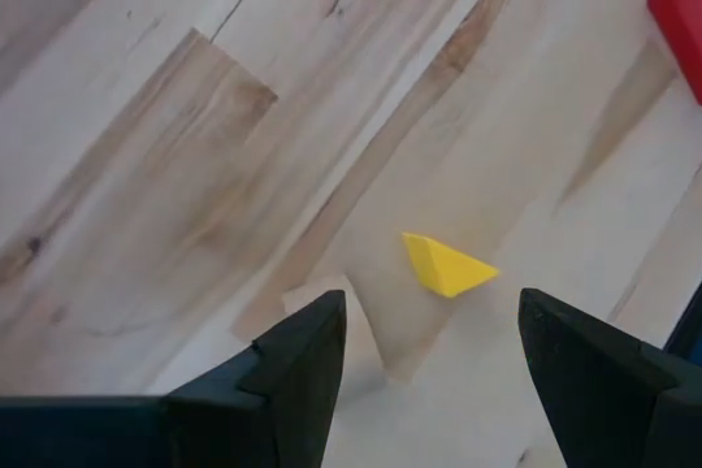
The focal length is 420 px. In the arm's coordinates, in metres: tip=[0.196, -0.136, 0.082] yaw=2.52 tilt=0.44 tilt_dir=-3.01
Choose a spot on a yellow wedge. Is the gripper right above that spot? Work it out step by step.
Yellow wedge: at (445, 265)
Spot straight below the gripper: (356, 267)
Error right in the image ≈ 0.032 m
Error up in the image ≈ 0.003 m
Image right, in the arm's axes = (cos(yaw), sin(yaw)) = (cos(2.52), sin(2.52)) = (-0.813, 0.582)
Image up, in the arm's axes = (-sin(yaw), cos(yaw)) = (-0.582, -0.813)
Move = error right · image right + error up · image up = 0.032 · (-0.813, 0.582) + 0.003 · (-0.582, -0.813) = (-0.028, 0.016) m
New position = tip + move = (0.196, -0.136) + (-0.028, 0.016) = (0.168, -0.120) m
Distance to move = √((-0.028)² + 0.016²) = 0.032 m
Lined up (within 0.02 m)? 0.032 ≥ 0.02, so no
